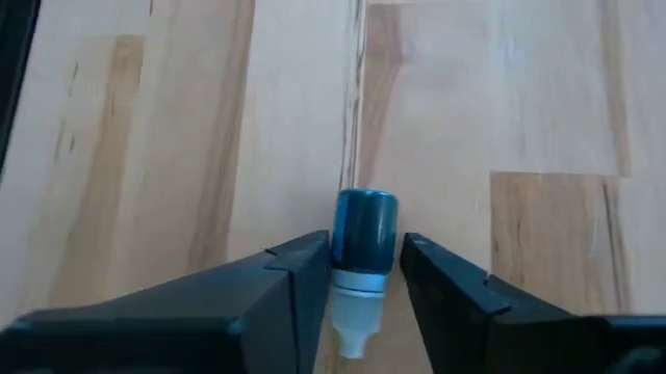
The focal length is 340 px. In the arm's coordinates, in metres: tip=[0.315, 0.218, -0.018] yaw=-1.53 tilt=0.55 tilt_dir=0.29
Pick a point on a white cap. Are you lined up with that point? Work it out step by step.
White cap: pixel (357, 310)
Going straight down, the gripper lands at: (372, 243)
Gap right in the image ≈ -0.002 m
Gap up in the image ≈ -0.016 m
Image right, in the arm's axes = (cos(yaw), sin(yaw)) = (cos(-1.53), sin(-1.53)) = (0.041, -0.999)
Image up, in the arm's axes = (-sin(yaw), cos(yaw)) = (0.999, 0.041)
Move = gap right · image right + gap up · image up = -0.002 · (0.041, -0.999) + (-0.016) · (0.999, 0.041) = (-0.016, 0.001) m
Goal = tip + move = (0.315, 0.218) + (-0.016, 0.001) = (0.299, 0.219) m
Length of the move = √((-0.016)² + 0.001²) = 0.016 m
Lined up (within 0.02 m)? 0.016 < 0.02, so yes
